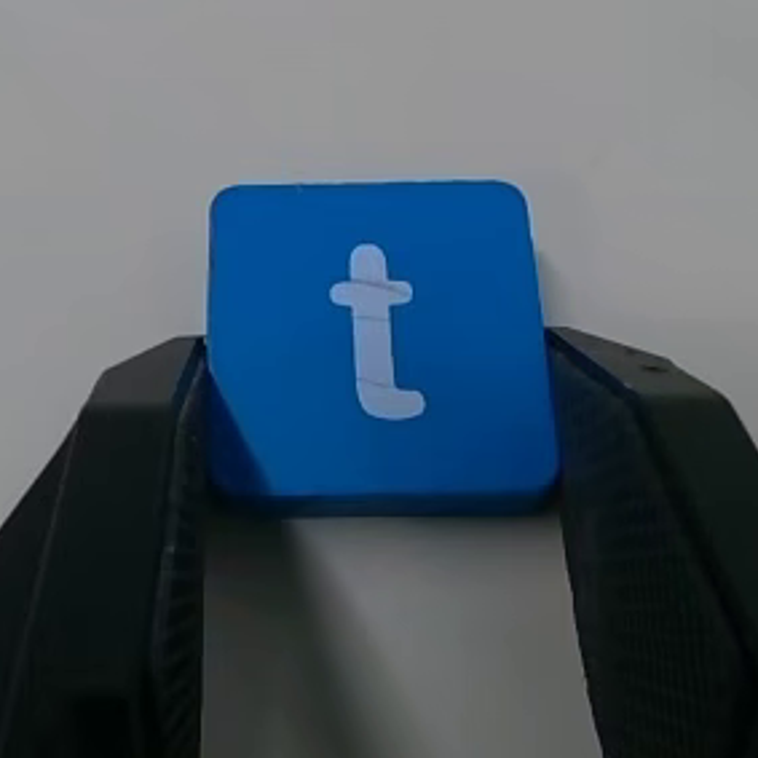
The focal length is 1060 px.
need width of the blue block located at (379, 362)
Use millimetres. 30 mm
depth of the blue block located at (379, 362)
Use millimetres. 96 mm
